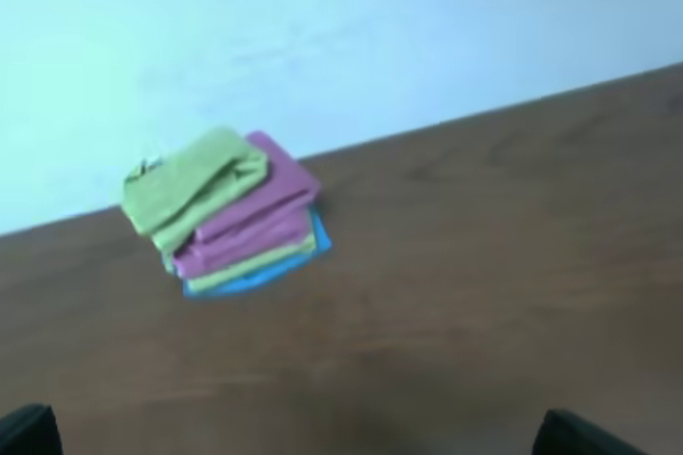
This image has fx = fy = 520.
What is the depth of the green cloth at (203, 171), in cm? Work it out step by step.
Real span: about 14.2 cm
Edge pixels: (133, 227), (243, 140)
Span in pixels = sqrt((243 - 133)^2 + (227 - 140)^2) = 140 px
Distance = focal length * real span / span in pixels = 520 * 14.2 / 140 = 52.7 cm
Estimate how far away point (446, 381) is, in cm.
44.3
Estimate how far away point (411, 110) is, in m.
0.735
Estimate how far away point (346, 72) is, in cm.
69.0
